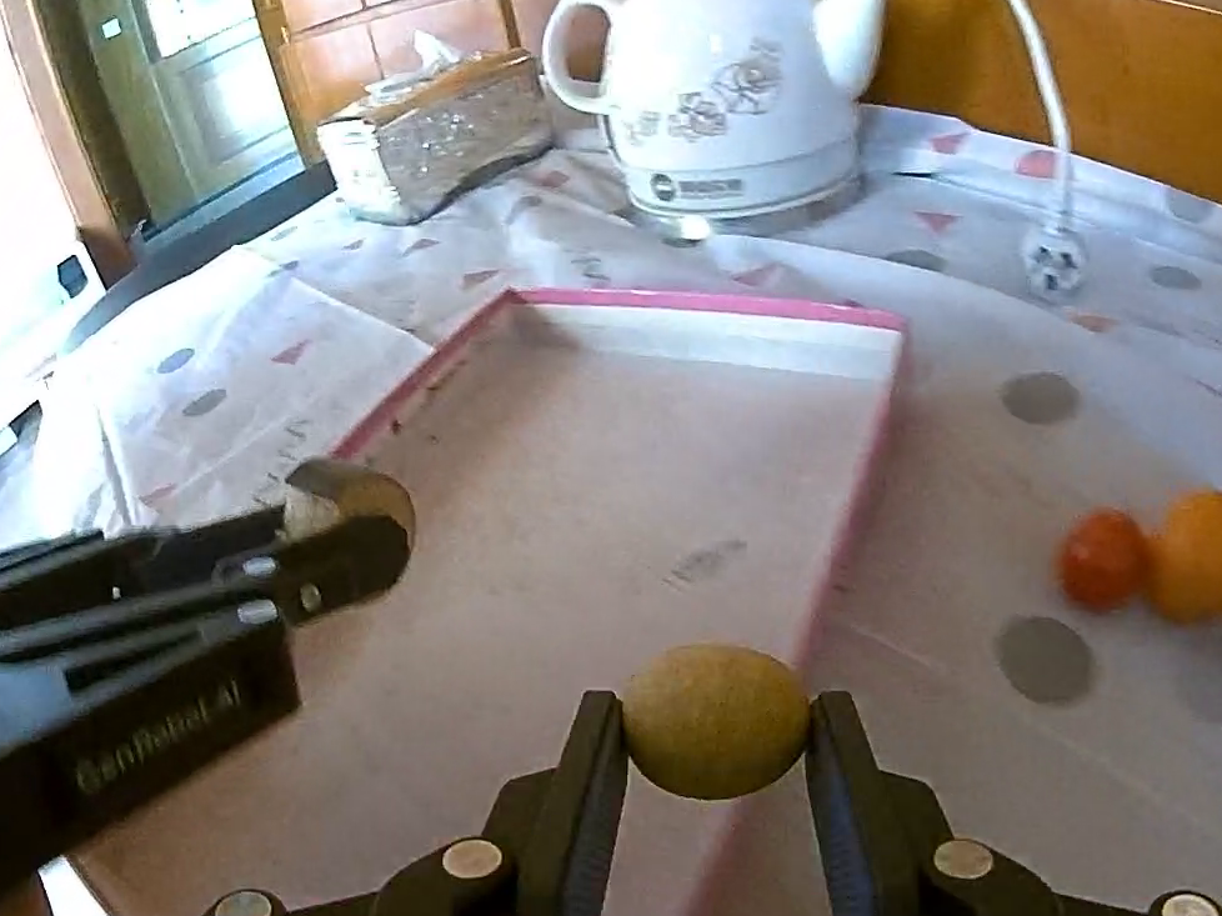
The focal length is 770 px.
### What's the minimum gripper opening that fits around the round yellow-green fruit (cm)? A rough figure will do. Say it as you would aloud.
three centimetres

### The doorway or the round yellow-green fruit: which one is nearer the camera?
the round yellow-green fruit

